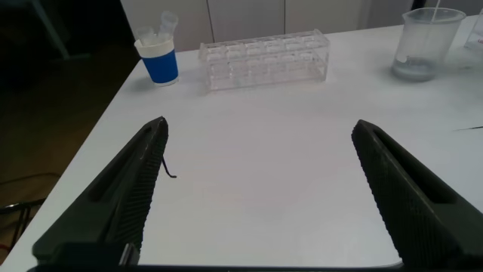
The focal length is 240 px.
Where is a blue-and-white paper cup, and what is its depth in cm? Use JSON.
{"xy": [156, 54], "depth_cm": 47.7}
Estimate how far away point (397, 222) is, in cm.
8.3
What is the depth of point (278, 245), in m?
0.244
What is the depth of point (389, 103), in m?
0.395
